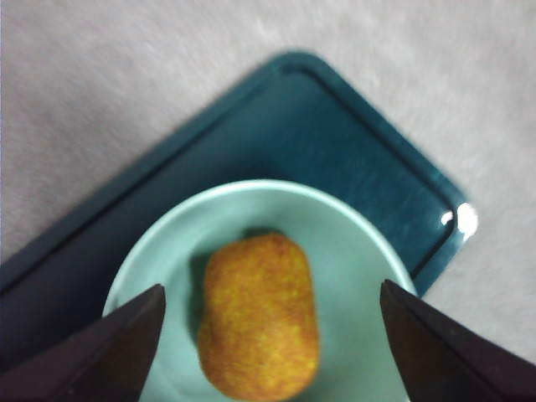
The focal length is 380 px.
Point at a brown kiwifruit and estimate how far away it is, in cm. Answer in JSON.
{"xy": [260, 316], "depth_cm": 15.7}
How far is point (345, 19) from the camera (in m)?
0.273
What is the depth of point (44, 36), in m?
0.235
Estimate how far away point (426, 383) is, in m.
0.093
